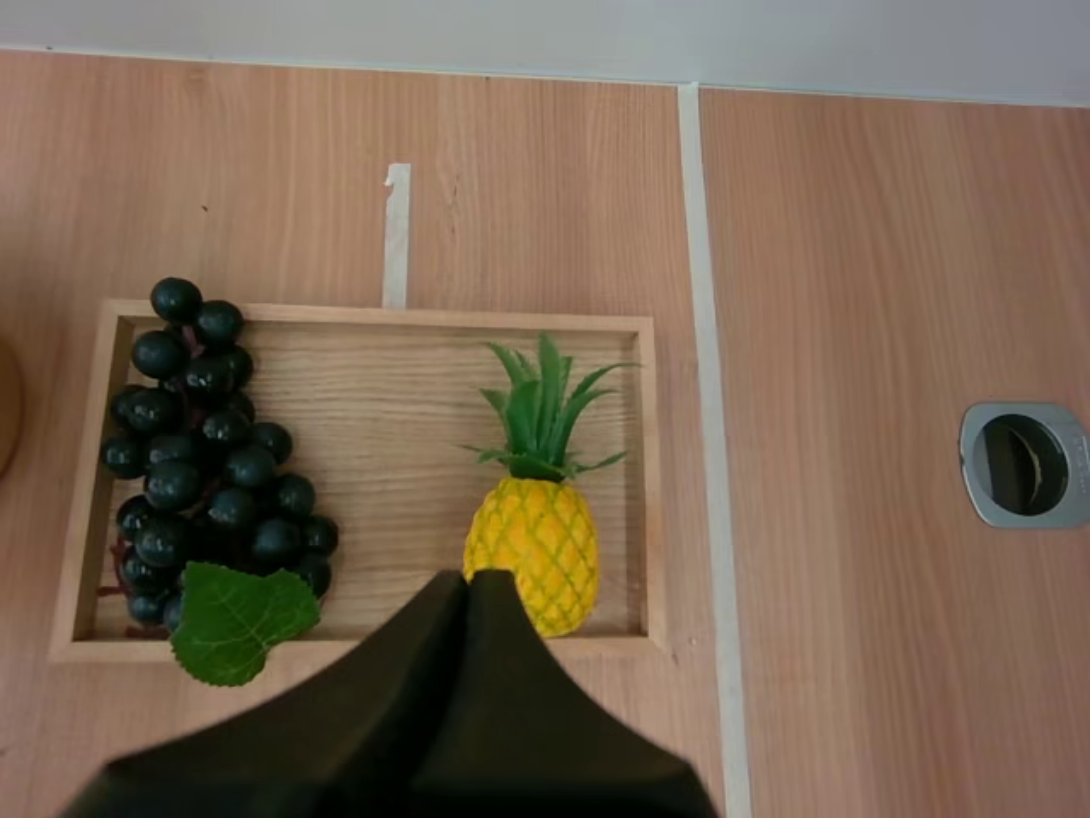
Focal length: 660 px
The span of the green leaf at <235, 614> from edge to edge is 4.7 cm.
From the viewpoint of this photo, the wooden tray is 32.4 cm away.
